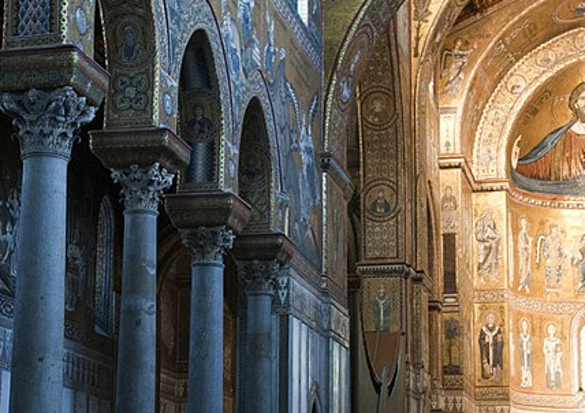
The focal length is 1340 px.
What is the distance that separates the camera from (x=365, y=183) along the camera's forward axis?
113 feet

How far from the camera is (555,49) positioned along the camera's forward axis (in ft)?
145

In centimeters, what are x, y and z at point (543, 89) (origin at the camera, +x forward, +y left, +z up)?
(4596, -861, 401)

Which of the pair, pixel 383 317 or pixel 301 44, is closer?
pixel 301 44

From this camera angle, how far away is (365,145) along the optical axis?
34.4 m

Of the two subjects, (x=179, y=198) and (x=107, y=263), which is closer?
(x=179, y=198)

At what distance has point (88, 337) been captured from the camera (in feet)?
80.9

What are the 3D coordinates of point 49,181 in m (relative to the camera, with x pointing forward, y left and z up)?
(13.84, 2.50, 0.26)

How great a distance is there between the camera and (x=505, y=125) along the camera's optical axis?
44.3m

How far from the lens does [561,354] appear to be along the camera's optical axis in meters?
45.4

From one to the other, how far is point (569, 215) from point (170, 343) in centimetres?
1970

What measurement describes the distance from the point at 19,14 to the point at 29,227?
225 cm

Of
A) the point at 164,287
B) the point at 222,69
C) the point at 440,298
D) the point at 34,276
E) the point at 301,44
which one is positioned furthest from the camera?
the point at 440,298

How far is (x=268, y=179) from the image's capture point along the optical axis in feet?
73.9

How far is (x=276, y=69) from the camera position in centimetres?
2338

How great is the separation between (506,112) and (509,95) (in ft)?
2.03

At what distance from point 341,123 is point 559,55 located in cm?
1839

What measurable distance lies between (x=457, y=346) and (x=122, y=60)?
26.2 m

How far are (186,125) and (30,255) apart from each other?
6.66 m

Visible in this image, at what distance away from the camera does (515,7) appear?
136 ft

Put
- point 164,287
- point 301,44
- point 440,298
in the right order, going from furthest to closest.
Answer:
1. point 440,298
2. point 164,287
3. point 301,44

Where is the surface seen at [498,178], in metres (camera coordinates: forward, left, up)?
(44.18, -6.80, 0.93)

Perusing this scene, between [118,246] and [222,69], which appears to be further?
[118,246]
